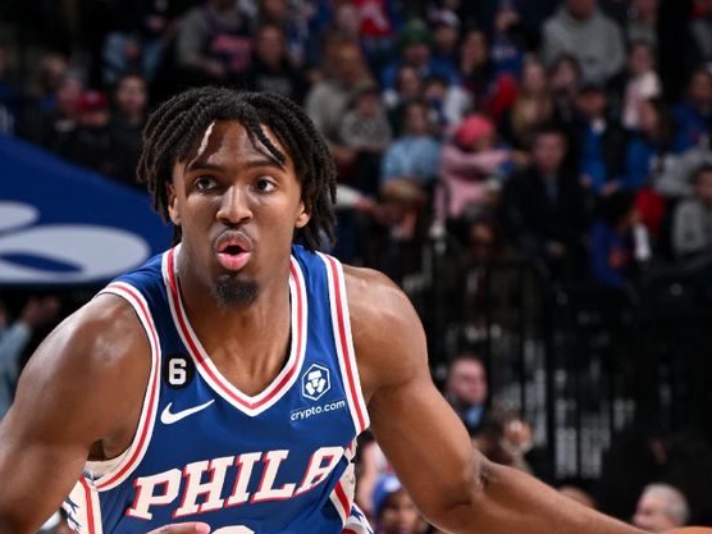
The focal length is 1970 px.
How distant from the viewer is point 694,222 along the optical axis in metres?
12.2

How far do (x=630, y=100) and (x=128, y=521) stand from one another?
9822 mm

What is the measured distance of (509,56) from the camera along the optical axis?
13.8 m

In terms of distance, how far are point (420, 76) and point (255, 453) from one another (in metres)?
9.11

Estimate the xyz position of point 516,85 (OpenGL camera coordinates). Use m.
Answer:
(1.07, 1.22, -13.13)

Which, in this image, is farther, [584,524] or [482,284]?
[482,284]

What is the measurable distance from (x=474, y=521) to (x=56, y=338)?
3.61 ft

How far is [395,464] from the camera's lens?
4387 mm

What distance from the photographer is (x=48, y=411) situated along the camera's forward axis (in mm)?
3673

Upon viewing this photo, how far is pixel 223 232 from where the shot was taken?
3820 millimetres

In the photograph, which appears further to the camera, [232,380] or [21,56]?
[21,56]

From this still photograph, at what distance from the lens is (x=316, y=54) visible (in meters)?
13.2

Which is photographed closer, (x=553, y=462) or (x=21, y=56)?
(x=553, y=462)

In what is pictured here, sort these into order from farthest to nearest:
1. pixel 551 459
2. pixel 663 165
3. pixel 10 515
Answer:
pixel 663 165 → pixel 551 459 → pixel 10 515

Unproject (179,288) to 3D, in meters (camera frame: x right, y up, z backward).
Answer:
(-0.36, -0.04, -4.04)

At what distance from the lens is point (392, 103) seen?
1267 centimetres

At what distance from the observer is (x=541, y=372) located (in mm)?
10415

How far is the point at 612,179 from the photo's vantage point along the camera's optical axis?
1260cm

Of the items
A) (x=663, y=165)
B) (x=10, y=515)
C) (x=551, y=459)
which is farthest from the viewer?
(x=663, y=165)

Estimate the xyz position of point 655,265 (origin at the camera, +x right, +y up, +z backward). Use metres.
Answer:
(1.78, 0.01, -11.75)

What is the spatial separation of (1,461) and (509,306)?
22.6 ft

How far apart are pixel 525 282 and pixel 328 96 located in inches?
95.7

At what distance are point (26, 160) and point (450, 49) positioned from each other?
4178 mm
